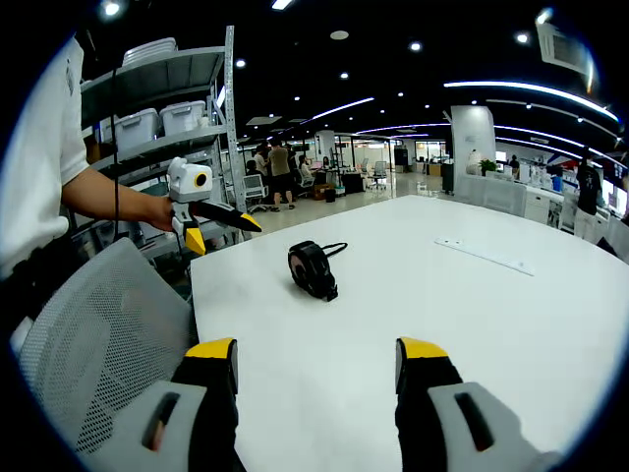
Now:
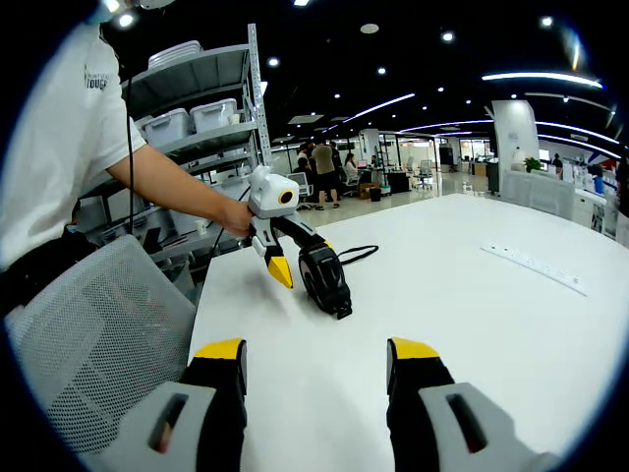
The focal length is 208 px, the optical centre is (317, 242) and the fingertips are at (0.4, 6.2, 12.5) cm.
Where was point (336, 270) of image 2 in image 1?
[324, 262]
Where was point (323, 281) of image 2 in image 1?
[314, 271]
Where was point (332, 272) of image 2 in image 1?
[322, 263]
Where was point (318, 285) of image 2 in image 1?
[310, 275]
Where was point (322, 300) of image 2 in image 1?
[314, 287]
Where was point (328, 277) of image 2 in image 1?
[318, 267]
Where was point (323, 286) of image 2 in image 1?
[314, 275]
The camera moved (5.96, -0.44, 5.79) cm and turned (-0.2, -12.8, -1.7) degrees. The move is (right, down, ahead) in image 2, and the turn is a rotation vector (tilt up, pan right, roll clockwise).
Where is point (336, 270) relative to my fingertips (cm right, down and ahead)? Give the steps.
Same point in image 1: (324, 262)
Lens distortion: small
Corrected for the turn = (324, 262) rotated by (0.2, 12.8, 1.7) degrees = (371, 263)
Shift in x = 371 − 336 = 35 px
Pixels from centre = 371 − 317 = 54 px
Depth = (focal length × move right − pixels from centre × move ahead) ÷ shift = (208 × 5.96 − 54 × 5.79) ÷ 35 = (1239.68 − 312.66) ÷ 35 = 927.02 ÷ 35 = 26.5 cm
Right of the camera = (x − centre x) × depth ÷ focal length = (336 − 317) × 26.5 ÷ 208 = 2.4 cm
Down from the camera = (y − centre y) × depth ÷ focal length = (270 − 242) × 26.5 ÷ 208 = 3.6 cm
From the fingertips = (right, down, depth) − fingertips = (2.4, 3.6, 26.5) − (0.4, 6.2, 12.5) = (2.0, -2.6, 14.0) cm
Between the fingers? no
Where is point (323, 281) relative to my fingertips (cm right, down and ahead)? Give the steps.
Same point in image 1: (314, 271)
Lens distortion: small
Corrected for the turn = (314, 271) rotated by (0.2, 12.8, 1.7) degrees = (360, 271)
Shift in x = 360 − 323 = 37 px
Pixels from centre = 360 − 317 = 43 px
Depth = (focal length × move right − pixels from centre × move ahead) ÷ shift = (208 × 5.96 − 43 × 5.79) ÷ 37 = (1239.68 − 248.97) ÷ 37 = 990.71 ÷ 37 = 26.8 cm
Right of the camera = (x − centre x) × depth ÷ focal length = (323 − 317) × 26.8 ÷ 208 = 0.8 cm
Down from the camera = (y − centre y) × depth ÷ focal length = (281 − 242) × 26.8 ÷ 208 = 5.0 cm
From the fingertips = (right, down, depth) − fingertips = (0.8, 5.0, 26.8) − (0.4, 6.2, 12.5) = (0.4, -1.2, 14.3) cm
Between the fingers? no
